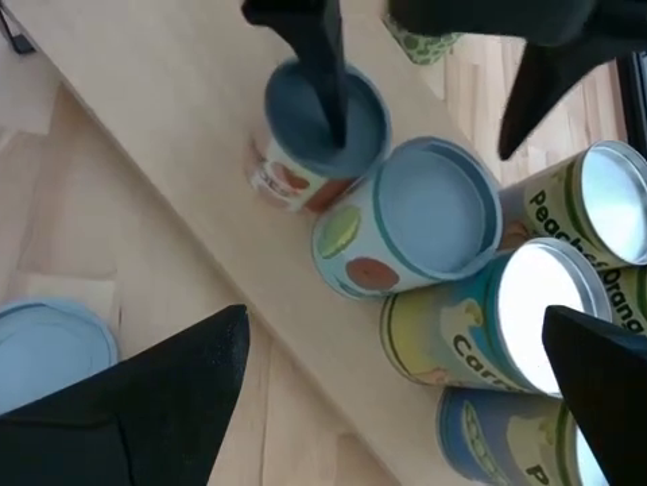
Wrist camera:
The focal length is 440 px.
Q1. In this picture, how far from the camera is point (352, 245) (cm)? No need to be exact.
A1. ~20 cm.

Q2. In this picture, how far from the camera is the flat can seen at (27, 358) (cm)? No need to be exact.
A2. ~21 cm.

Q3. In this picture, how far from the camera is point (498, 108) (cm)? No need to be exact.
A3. ~40 cm.

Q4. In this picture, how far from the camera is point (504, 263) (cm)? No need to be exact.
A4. ~18 cm.

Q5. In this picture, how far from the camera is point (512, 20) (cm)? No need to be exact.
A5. ~9 cm.

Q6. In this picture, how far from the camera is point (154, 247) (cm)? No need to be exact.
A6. ~26 cm.

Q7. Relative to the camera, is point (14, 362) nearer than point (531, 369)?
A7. No.

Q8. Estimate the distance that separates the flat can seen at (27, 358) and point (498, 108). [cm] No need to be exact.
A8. ~40 cm.

